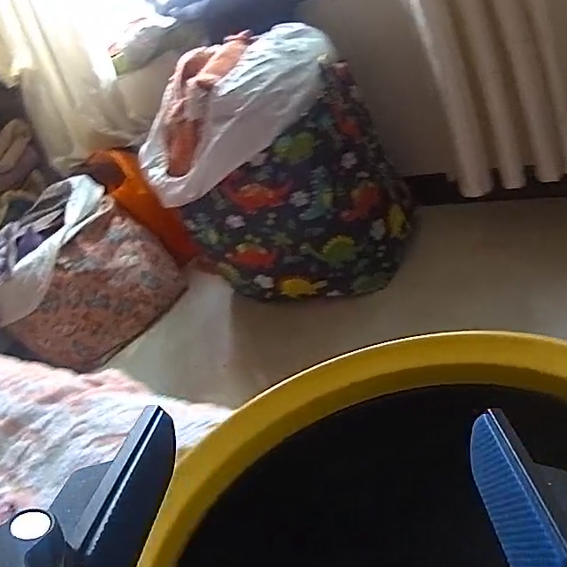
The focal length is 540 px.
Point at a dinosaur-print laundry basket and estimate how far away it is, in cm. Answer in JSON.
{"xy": [315, 218], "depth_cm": 115.4}
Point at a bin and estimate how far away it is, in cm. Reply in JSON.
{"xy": [310, 541], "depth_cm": 29.1}
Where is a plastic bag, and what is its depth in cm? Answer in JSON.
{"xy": [275, 82], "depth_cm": 102.9}
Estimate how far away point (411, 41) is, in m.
1.181
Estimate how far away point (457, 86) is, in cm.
108.0
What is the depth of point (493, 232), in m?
1.294
